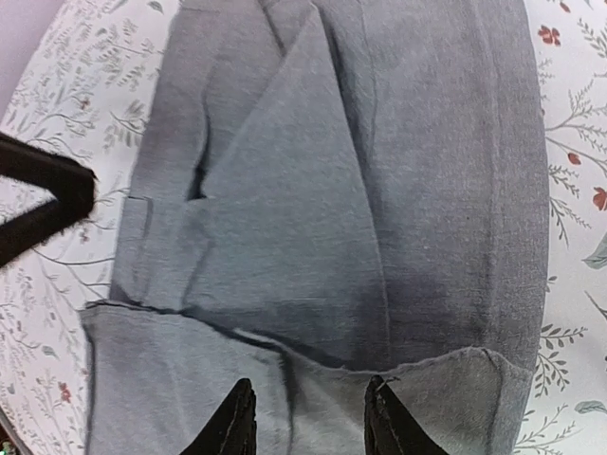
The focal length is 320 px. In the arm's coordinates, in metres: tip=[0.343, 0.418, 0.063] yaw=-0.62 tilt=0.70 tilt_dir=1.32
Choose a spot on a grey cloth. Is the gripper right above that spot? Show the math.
Grey cloth: at (165, 369)
Going straight down, the gripper lands at: (337, 362)
Offset right in the image ≈ -0.096 m
Offset up in the image ≈ -0.012 m
Image right, in the arm's axes = (cos(yaw), sin(yaw)) = (cos(-0.62), sin(-0.62)) = (0.814, -0.581)
Image up, in the arm's axes = (-sin(yaw), cos(yaw)) = (0.581, 0.814)
Move = offset right × image right + offset up × image up = -0.096 × (0.814, -0.581) + (-0.012) × (0.581, 0.814) = (-0.085, 0.046) m
Target = tip + move = (0.343, 0.418) + (-0.085, 0.046) = (0.258, 0.464) m
Length of the move = √((-0.085)² + 0.046²) = 0.097 m
Lined up (within 0.02 m)? 0.097 ≥ 0.02, so no
